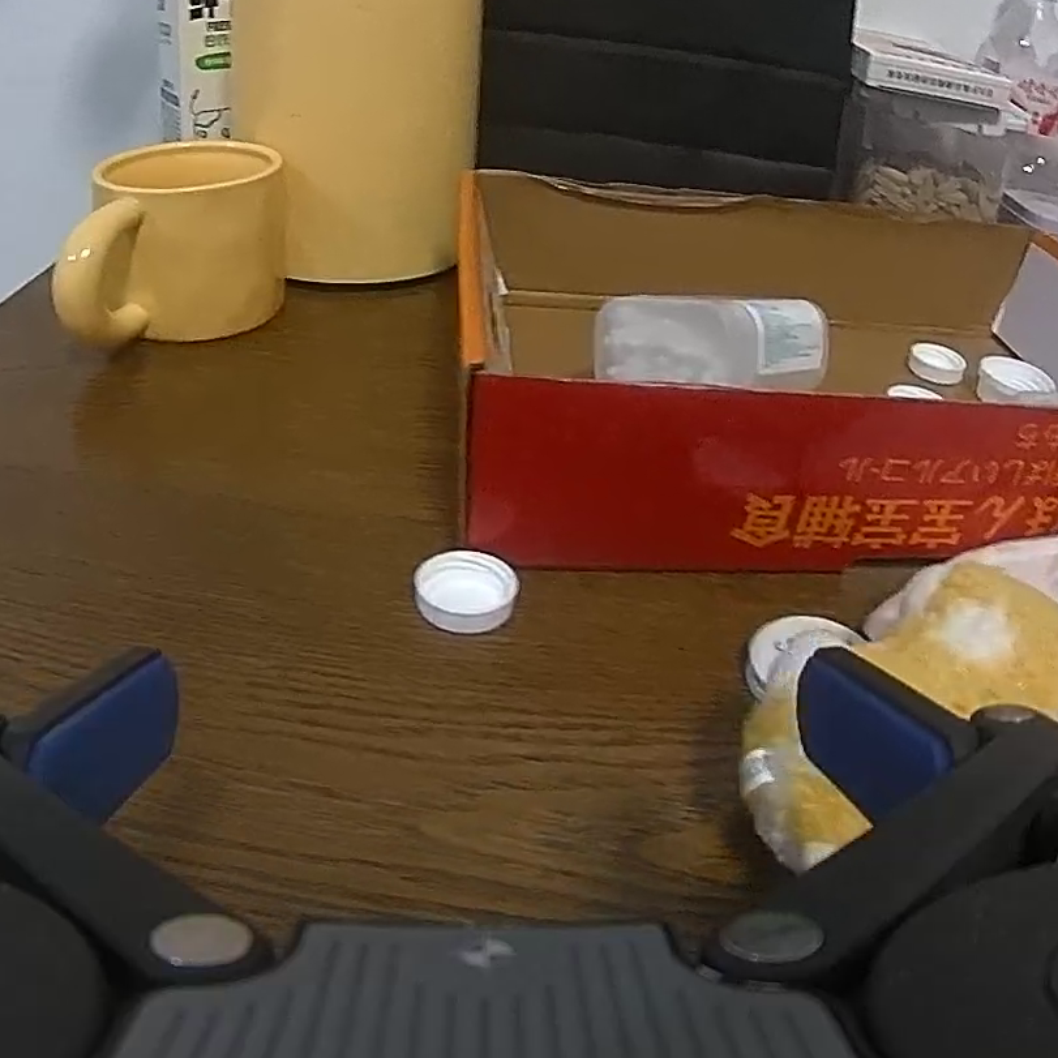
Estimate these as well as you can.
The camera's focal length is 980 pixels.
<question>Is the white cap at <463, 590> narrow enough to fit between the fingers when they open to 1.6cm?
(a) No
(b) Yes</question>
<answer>a</answer>
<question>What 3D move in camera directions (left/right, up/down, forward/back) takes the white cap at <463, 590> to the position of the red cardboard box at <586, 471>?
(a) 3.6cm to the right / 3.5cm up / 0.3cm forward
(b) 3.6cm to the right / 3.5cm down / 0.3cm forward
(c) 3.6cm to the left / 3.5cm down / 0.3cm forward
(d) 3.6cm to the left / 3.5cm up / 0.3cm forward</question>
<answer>a</answer>
